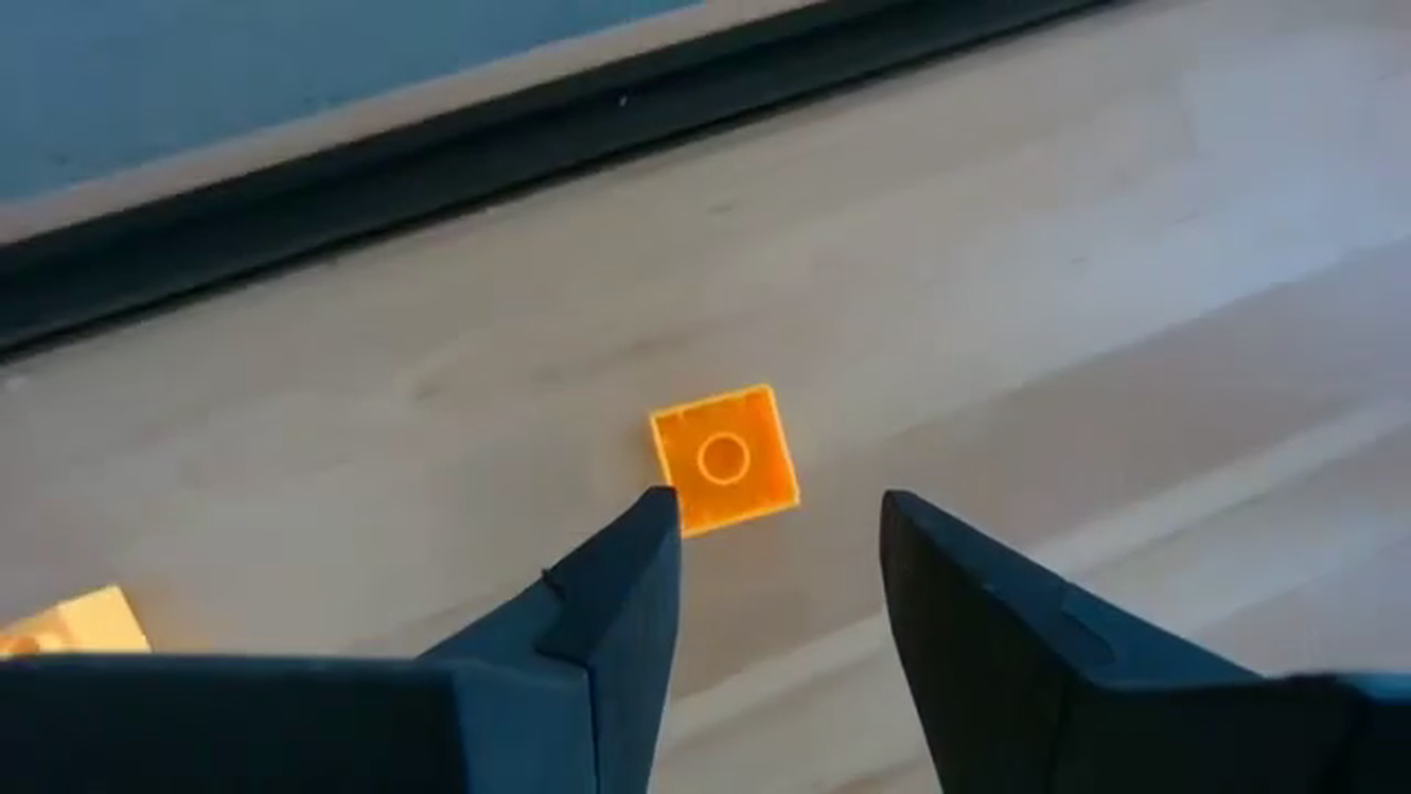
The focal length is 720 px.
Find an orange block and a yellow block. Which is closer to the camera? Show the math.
Orange block: pixel (726, 462), depth ≈ 19.2 cm
Yellow block: pixel (67, 629), depth ≈ 15.9 cm
Depths: 15.9 < 19.2
Closer to the camera: yellow block
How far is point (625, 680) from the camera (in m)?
0.072
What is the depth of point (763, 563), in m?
0.201
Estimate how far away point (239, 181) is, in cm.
17.3
